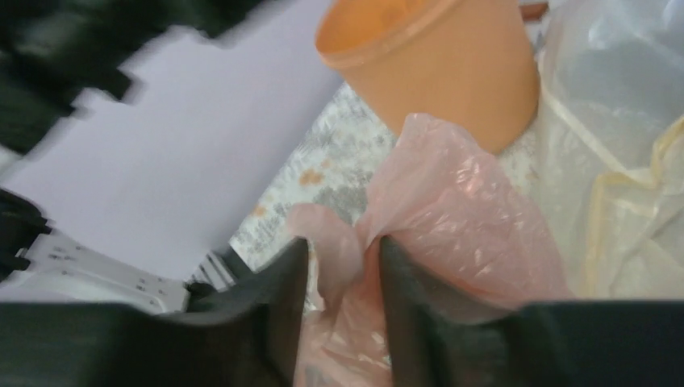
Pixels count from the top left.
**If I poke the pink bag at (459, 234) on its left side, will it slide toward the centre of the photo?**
no

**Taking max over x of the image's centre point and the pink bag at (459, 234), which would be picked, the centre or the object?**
the object

